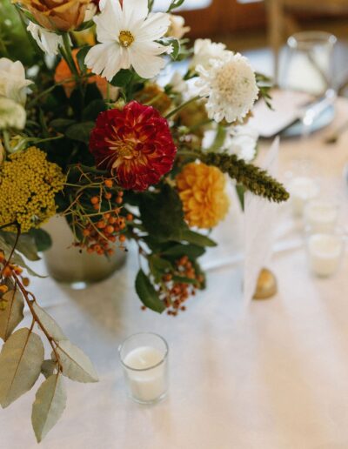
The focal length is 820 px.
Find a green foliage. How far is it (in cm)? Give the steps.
Location: (248, 176)
Edges: (207, 153), (288, 198)
Size in the image = √((288 - 207)² + (198 - 153)²) = 93 px
Physical size ≈ 8.9 cm
Distance from the camera = focal length × physical size / size in the image = 820 × 8.9 / 93 = 78.5 cm
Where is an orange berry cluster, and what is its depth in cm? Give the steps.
Location: (105, 224)
Edges: (97, 253), (112, 180)
Size in the image = √((112 - 97)² + (253 - 180)²) = 75 px
Physical size ≈ 7.0 cm
Distance from the camera = focal length × physical size / size in the image = 820 × 7.0 / 75 = 76.5 cm
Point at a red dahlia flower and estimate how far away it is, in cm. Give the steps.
Location: (133, 145)
Edges: (102, 112), (162, 175)
Size in the image = √((162 - 102)² + (175 - 112)²) = 87 px
Physical size ≈ 7.7 cm
Distance from the camera = focal length × physical size / size in the image = 820 × 7.7 / 87 = 72.6 cm
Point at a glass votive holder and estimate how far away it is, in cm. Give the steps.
Location: (145, 366)
Edges: (141, 332), (149, 403)
Size in the image = √((149 - 141)² + (403 - 332)²) = 71 px
Physical size ≈ 7.1 cm
Distance from the camera = focal length × physical size / size in the image = 820 × 7.1 / 71 = 82.0 cm
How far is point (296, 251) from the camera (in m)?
1.032
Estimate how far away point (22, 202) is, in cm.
74.2
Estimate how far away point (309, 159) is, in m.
1.220
